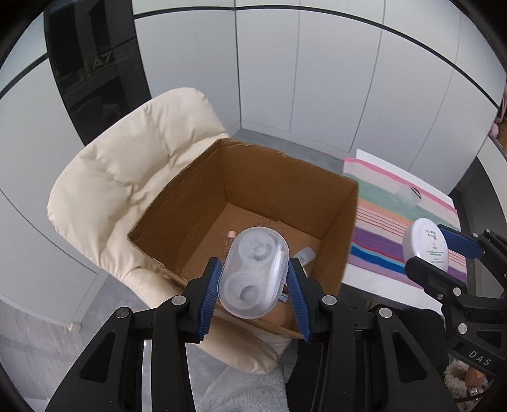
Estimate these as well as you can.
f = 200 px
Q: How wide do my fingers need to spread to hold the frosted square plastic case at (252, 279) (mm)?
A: 38 millimetres.
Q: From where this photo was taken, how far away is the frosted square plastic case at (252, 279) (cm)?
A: 10.9 centimetres.
